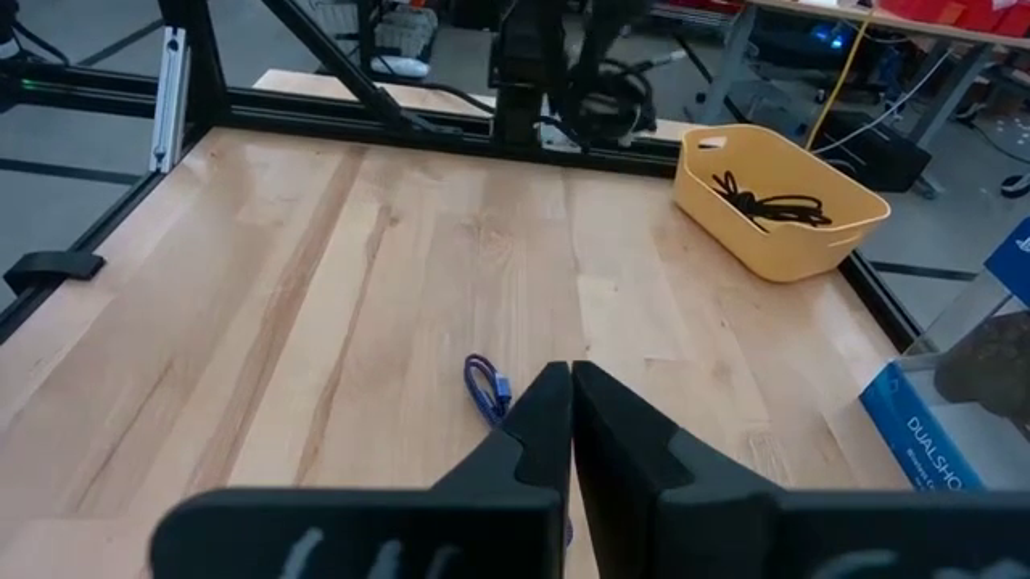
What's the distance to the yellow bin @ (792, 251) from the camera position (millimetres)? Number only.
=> 485
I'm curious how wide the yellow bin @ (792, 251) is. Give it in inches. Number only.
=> 7.8
